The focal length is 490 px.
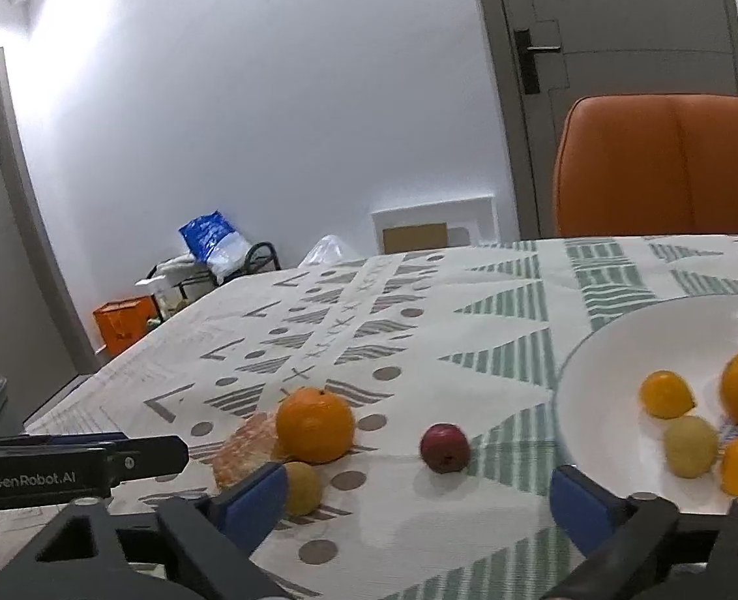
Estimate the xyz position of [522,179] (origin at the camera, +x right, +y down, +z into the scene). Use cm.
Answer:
(51.5, -42.4, 158.0)

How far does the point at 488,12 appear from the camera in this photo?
4.545 ft

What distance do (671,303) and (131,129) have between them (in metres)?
2.363

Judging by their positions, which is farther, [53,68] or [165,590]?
[53,68]

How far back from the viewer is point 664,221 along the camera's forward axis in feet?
2.078

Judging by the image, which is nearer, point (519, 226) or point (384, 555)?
point (384, 555)

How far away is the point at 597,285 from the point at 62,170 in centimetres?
281.0

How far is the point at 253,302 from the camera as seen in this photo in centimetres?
53.5

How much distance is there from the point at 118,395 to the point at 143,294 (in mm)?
2129

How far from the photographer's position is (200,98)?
6.096 feet

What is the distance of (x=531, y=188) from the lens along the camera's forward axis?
158.1cm

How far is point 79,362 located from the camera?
2.510 metres

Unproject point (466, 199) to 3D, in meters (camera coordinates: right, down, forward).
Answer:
(0.333, -0.353, 1.655)

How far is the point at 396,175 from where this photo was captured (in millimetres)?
1735

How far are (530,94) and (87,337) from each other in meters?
2.574

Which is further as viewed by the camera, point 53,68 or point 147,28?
point 53,68

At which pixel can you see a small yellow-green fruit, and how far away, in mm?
[301, 487], 213 mm

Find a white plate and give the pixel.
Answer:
[600, 353]

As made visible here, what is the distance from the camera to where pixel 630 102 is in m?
0.647

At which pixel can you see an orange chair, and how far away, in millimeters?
[691,167], 623 millimeters

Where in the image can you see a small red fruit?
(444, 448)
